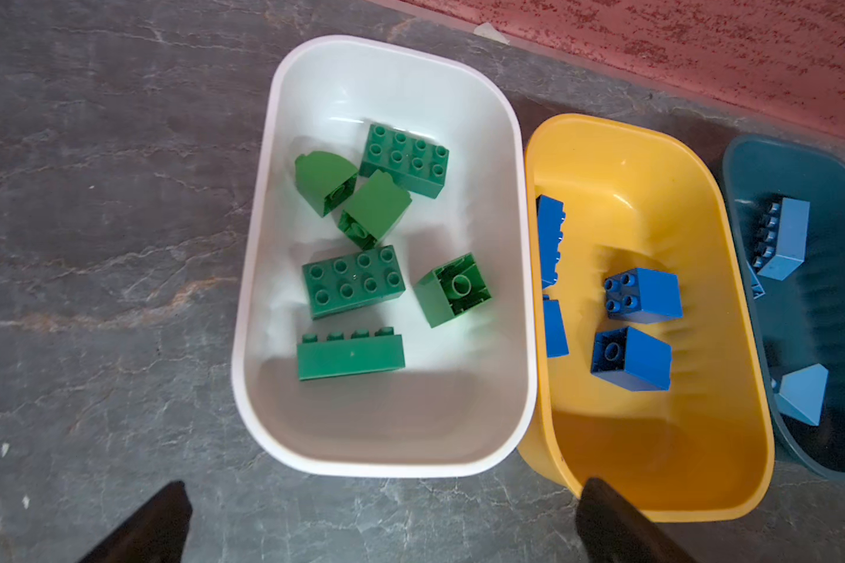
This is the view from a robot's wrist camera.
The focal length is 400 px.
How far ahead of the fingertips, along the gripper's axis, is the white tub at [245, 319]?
Around 10.6 centimetres to go.
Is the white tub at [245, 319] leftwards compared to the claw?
Yes.
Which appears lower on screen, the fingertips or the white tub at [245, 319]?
In the frame, the fingertips appear lower than the white tub at [245, 319].
